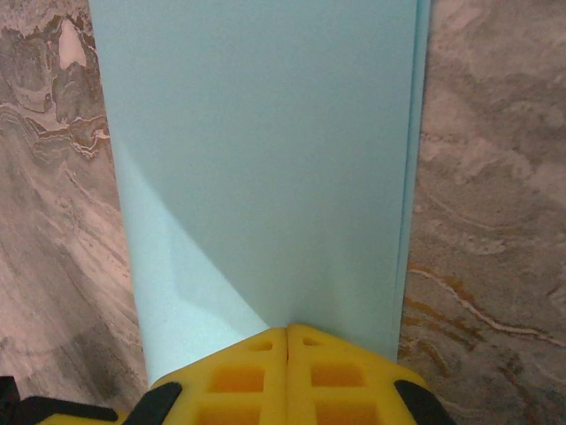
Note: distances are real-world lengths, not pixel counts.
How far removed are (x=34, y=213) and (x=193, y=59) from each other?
6.03 inches

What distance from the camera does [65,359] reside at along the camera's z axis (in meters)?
0.205

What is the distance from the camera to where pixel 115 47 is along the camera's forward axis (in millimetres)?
114

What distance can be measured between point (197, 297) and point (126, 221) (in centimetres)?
4.5

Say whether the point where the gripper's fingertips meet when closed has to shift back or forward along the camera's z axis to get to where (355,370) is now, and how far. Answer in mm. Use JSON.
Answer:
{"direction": "back", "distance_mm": 23}

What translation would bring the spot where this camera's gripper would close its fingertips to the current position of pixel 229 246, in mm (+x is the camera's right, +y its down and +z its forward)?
(-17, -26, 7)

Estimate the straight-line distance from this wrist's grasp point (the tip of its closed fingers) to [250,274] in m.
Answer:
0.021

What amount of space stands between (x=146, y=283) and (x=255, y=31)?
97mm

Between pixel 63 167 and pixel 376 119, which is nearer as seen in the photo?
pixel 376 119

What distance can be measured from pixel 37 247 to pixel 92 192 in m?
0.084

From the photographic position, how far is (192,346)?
0.397 feet

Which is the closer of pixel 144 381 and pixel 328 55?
pixel 328 55

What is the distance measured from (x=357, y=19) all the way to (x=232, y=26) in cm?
3.3

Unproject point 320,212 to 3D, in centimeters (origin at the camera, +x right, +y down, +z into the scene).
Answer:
(0.9, 0.0, 8.1)

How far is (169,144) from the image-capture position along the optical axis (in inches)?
4.21

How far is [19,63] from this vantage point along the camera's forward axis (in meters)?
0.164

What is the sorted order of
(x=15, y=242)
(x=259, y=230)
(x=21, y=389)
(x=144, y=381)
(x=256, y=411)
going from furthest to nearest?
(x=21, y=389) > (x=15, y=242) > (x=144, y=381) > (x=259, y=230) > (x=256, y=411)

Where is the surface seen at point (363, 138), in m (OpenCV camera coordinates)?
(0.017, -0.016, 0.072)

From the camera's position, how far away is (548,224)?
2.24 inches

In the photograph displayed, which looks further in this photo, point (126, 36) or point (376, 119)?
point (126, 36)

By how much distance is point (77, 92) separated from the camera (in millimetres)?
138

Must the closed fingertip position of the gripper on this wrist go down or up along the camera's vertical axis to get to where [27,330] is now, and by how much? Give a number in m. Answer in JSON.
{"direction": "down", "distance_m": 0.046}

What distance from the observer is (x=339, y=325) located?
3.33 inches

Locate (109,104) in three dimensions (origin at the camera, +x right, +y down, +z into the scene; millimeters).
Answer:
(-63, -39, 124)

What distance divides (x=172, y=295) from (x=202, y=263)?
0.89 inches

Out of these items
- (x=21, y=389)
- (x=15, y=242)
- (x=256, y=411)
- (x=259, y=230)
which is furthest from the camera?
(x=21, y=389)

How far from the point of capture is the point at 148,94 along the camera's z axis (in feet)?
0.355
